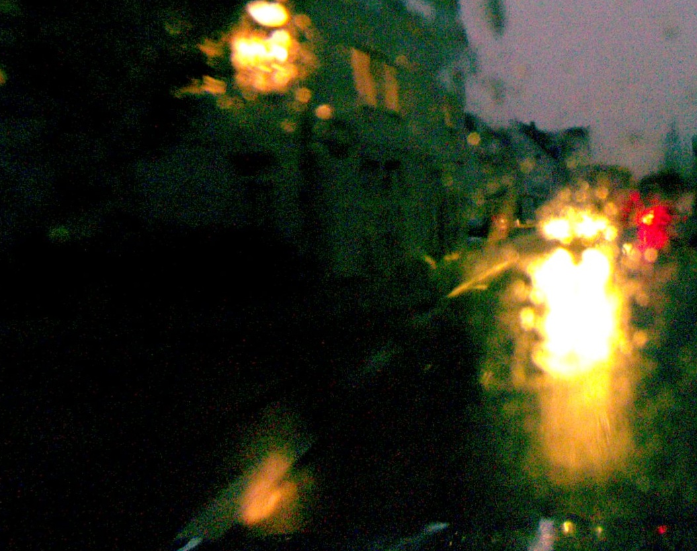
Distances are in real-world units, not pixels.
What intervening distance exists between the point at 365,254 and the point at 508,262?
7.12 m

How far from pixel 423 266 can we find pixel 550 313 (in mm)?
8228

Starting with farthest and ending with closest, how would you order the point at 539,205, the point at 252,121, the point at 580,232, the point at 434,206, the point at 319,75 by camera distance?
the point at 539,205 > the point at 580,232 > the point at 434,206 > the point at 252,121 > the point at 319,75

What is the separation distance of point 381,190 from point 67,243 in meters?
6.13

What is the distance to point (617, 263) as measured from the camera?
1687 cm

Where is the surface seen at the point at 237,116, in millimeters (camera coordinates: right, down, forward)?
(-2222, -3316, 13690)

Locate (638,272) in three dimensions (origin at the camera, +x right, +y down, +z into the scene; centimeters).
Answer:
(722, 4, 1425)

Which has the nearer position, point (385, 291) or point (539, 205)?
point (385, 291)

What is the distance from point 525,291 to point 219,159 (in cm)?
760

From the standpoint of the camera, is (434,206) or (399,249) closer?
(399,249)

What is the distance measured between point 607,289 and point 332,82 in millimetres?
7034

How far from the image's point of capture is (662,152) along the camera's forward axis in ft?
101

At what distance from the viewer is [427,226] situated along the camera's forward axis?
17.5m

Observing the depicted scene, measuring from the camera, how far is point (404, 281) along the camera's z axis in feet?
48.4

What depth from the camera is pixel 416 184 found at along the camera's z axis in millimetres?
16864

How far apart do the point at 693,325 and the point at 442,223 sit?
11796mm

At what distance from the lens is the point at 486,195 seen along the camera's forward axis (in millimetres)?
55821

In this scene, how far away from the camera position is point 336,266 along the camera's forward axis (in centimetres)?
1321

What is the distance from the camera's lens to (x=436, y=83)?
1796 centimetres

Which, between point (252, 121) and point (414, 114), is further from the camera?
point (414, 114)

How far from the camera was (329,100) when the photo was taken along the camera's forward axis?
1271 centimetres

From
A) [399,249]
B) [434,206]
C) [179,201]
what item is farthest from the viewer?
[434,206]

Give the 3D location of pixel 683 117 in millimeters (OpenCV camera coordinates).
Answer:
(18278, -8772, 29836)
